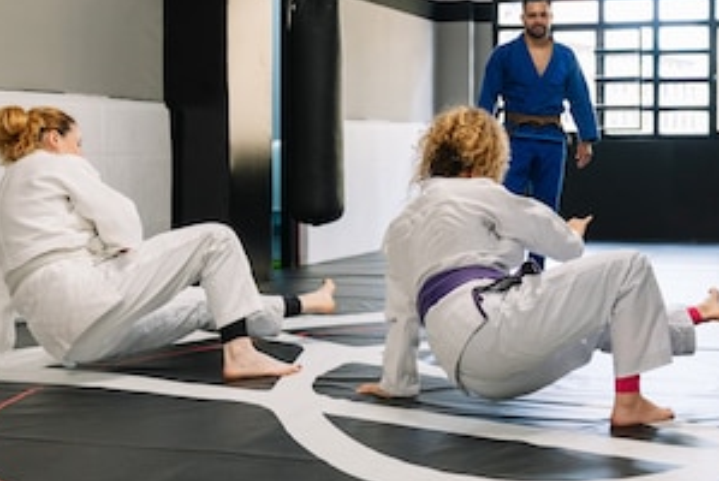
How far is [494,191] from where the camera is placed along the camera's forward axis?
377 cm

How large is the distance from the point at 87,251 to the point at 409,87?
785 centimetres

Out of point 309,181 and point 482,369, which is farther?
point 309,181

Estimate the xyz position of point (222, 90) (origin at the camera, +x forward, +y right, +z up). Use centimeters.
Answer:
(791, -77, 85)

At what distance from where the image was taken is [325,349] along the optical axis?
516 centimetres

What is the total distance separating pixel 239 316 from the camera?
15.1 ft

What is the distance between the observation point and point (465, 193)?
12.4 feet

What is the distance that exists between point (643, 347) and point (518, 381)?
1.27 feet

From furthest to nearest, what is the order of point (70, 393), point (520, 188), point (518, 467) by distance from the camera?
1. point (520, 188)
2. point (70, 393)
3. point (518, 467)

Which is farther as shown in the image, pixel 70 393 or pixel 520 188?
pixel 520 188

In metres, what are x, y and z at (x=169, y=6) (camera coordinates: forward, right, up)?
(8.02, -1.08, 1.34)

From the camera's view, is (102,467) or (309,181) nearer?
(102,467)

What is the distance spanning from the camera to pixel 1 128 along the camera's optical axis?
4.66m

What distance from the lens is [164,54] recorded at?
8.03 meters

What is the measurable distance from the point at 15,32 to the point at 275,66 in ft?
12.5

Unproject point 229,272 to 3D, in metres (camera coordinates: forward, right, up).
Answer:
(4.63, -0.43, -0.11)

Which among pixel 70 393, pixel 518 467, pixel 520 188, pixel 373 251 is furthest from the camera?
pixel 373 251

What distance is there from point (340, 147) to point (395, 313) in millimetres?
4002

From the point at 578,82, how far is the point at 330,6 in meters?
1.55

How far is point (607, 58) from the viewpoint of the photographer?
12868mm

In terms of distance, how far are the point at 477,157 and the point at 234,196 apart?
4.28 metres

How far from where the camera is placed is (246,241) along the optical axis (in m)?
8.20

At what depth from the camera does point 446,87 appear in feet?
42.9
